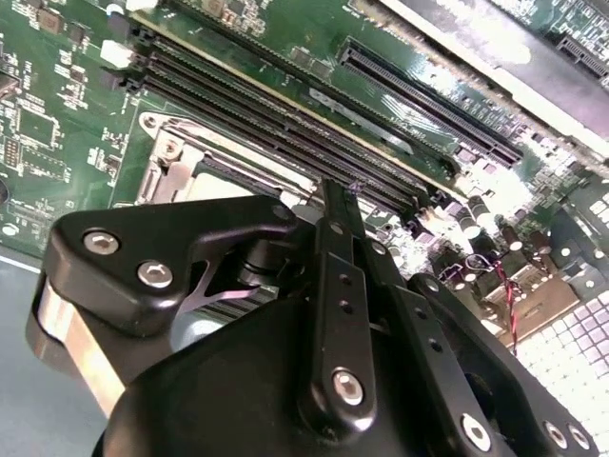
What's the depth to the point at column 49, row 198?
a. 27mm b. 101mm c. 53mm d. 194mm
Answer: d
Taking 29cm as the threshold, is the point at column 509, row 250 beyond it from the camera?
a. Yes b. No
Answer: b
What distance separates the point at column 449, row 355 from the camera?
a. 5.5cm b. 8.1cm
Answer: b
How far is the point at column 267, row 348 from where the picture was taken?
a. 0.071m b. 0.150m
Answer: a
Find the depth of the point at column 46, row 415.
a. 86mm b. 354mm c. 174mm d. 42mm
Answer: c
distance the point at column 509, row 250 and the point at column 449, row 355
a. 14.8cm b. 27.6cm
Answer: a
